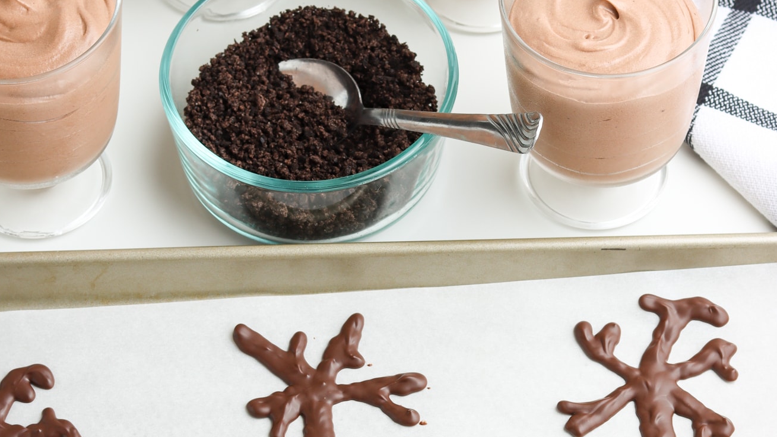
I want to know how far the clear glass bowl at 308,197 is from the camera.
Answer:
Around 0.706 m
What's the depth of the metal spoon in this frame?
Answer:
Around 0.708 m
